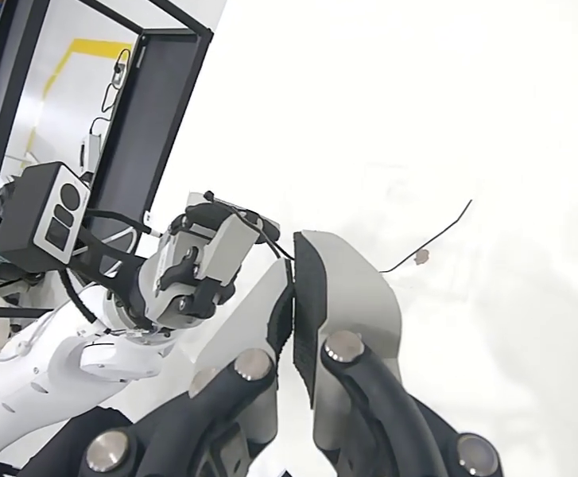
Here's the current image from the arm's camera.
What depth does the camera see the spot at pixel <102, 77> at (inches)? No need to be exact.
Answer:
About 95 inches
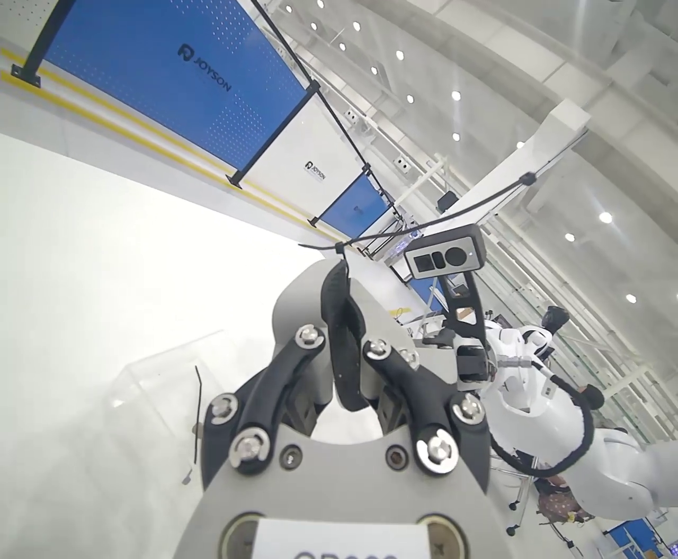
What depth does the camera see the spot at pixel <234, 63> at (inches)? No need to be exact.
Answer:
About 65 inches
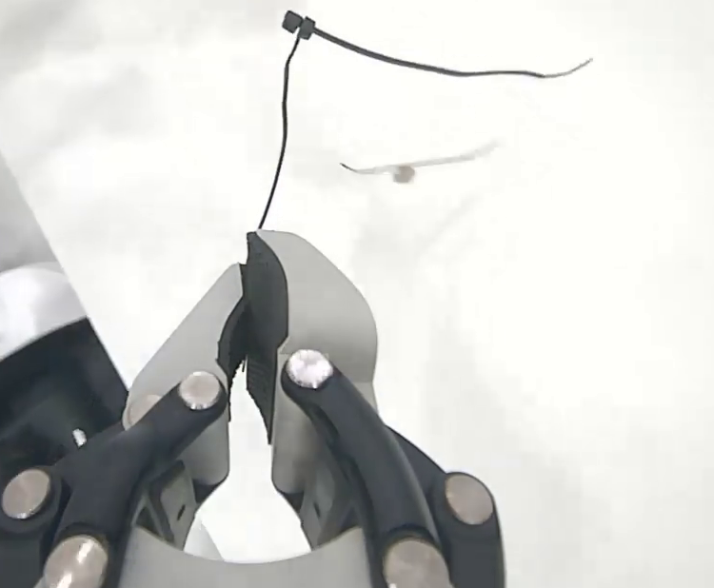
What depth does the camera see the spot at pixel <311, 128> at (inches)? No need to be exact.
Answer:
About 12 inches
